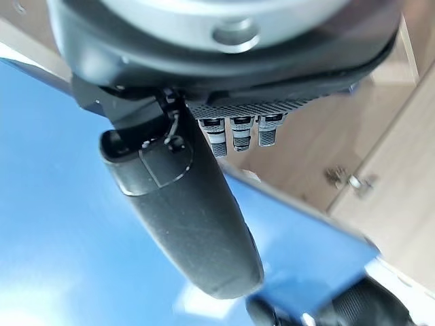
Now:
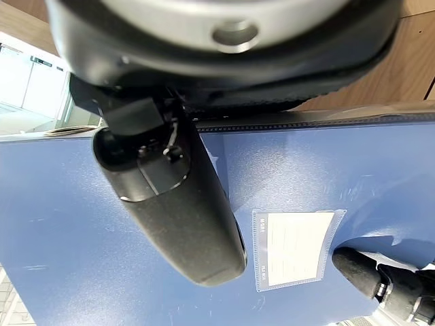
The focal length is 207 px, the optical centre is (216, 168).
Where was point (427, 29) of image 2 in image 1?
[383, 100]
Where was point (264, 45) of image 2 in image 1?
on the gripper
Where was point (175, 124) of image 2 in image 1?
on the gripper
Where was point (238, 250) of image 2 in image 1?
on the gripper
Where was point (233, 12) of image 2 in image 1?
on the gripper
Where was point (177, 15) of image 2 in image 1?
on the gripper
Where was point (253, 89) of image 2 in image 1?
on the gripper
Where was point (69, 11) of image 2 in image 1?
on the gripper
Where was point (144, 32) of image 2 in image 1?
on the gripper
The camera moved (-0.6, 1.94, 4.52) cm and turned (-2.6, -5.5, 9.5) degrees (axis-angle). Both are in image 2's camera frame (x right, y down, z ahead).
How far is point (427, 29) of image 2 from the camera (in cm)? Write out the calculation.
In image 1: (383, 100)
Lens distortion: too large to triangulate
Depth by eye ≈ 35.5 cm
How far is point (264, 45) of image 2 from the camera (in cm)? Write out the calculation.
In image 1: it moves with the camera, so can't triangulate
Depth by eye ≈ 4.8 cm
